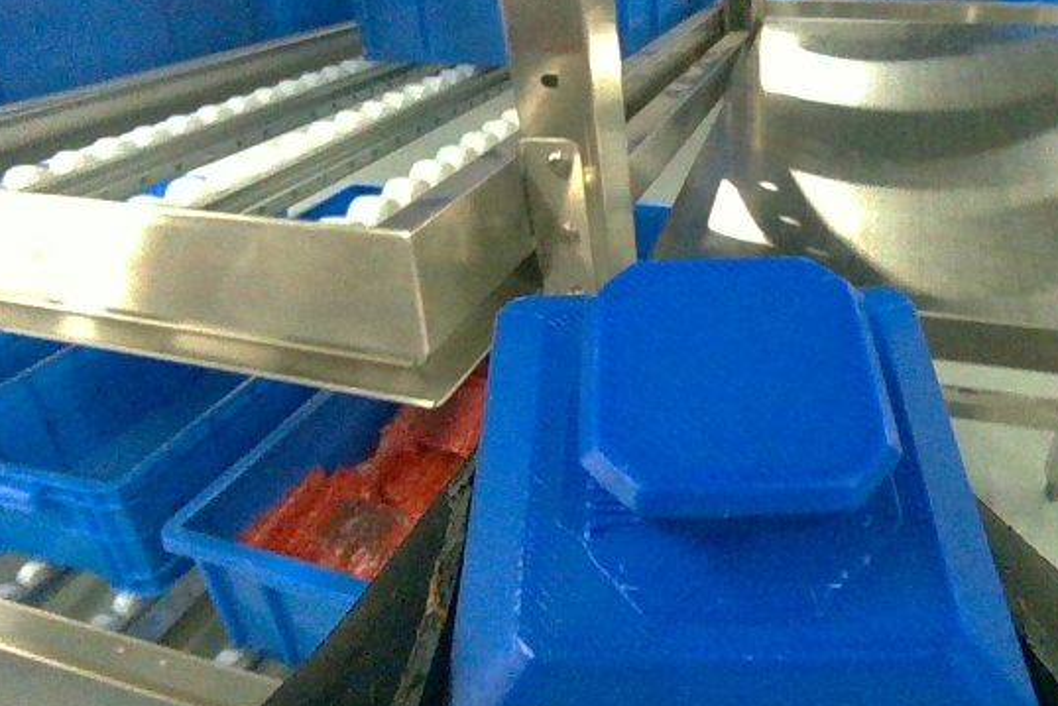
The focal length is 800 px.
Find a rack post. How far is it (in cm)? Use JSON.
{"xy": [557, 38], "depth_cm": 43.8}
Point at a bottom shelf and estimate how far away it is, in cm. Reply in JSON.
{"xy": [103, 657], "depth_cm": 85.6}
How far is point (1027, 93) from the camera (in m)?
0.813
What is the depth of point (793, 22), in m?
1.040
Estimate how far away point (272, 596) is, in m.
0.743
